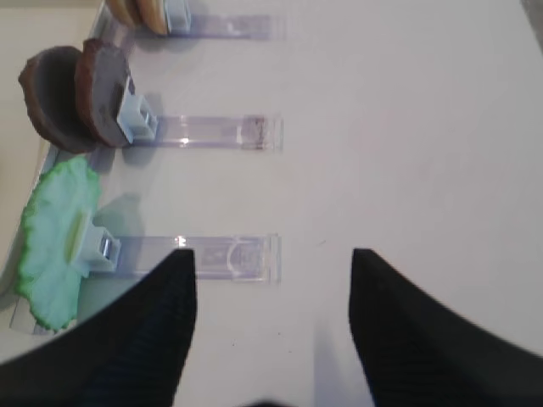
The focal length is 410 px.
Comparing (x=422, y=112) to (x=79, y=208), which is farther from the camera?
(x=422, y=112)

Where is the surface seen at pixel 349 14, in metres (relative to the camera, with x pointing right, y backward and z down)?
(0.086, -0.477, -0.201)

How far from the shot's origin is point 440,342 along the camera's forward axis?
0.233 feet

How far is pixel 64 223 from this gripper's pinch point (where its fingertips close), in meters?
0.20

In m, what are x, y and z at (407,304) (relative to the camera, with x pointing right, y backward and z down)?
(0.028, -0.086, 0.024)

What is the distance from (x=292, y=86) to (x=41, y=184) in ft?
0.83

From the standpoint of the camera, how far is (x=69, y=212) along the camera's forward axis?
0.28 m

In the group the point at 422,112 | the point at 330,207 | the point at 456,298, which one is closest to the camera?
the point at 456,298

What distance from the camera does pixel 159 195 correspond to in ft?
1.18

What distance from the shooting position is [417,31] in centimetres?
46.1

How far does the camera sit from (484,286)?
318mm

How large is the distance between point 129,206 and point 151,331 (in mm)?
291

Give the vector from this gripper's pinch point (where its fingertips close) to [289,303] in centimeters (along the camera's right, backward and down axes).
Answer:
(1.3, -19.1, 6.0)

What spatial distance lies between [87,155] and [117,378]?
354mm

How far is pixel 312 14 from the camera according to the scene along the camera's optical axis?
0.48 m

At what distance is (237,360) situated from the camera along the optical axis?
29.4 cm

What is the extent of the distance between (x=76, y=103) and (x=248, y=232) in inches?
6.39

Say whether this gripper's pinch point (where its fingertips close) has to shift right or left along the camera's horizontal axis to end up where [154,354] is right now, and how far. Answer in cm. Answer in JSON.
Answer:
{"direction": "left", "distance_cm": 2.4}

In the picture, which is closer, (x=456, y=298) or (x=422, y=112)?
(x=456, y=298)

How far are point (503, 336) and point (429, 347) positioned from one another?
281 millimetres

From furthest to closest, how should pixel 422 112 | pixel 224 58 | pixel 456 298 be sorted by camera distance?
pixel 224 58 → pixel 422 112 → pixel 456 298

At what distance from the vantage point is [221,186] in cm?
36.3

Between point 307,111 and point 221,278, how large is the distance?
0.18m

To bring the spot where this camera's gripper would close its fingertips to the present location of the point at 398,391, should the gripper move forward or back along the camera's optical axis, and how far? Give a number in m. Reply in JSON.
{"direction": "back", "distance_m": 0.039}

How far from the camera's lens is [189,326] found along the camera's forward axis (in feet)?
0.37

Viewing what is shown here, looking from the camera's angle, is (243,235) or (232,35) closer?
(243,235)

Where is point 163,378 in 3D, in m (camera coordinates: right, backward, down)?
(-0.024, -0.090, 0.041)
